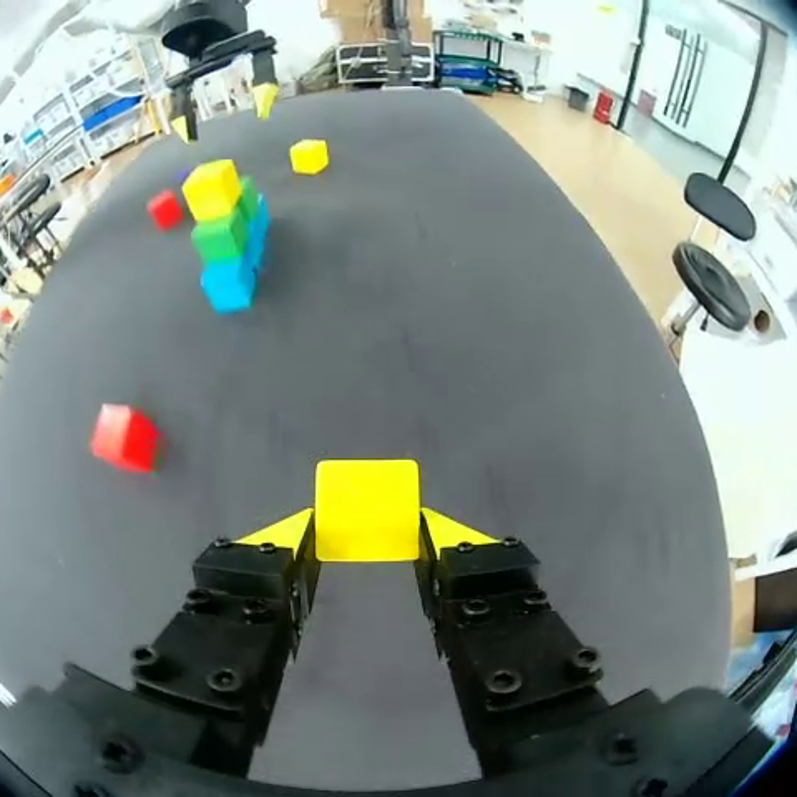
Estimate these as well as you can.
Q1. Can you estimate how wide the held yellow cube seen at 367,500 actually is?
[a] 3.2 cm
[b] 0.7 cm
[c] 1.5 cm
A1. a

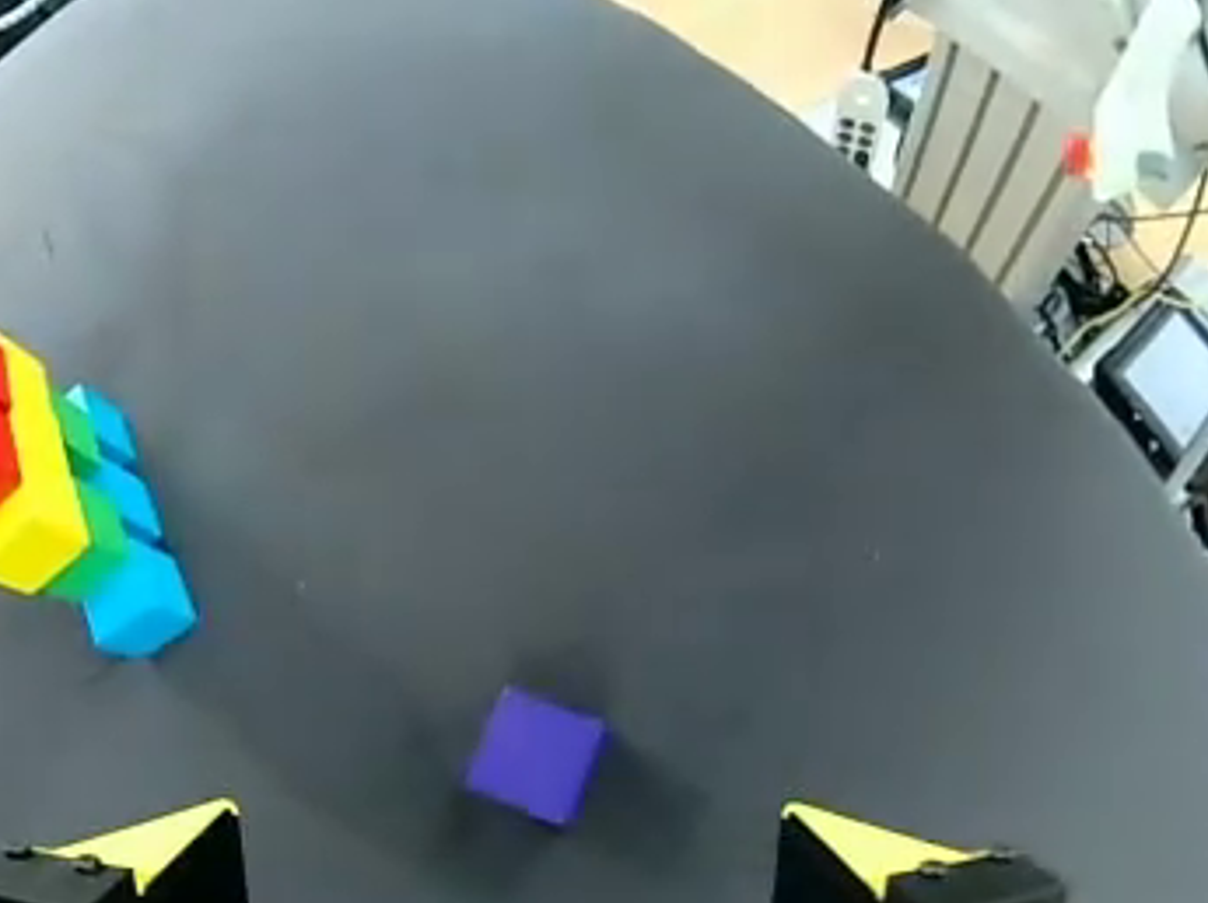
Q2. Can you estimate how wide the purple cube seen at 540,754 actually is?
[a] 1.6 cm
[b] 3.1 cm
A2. b

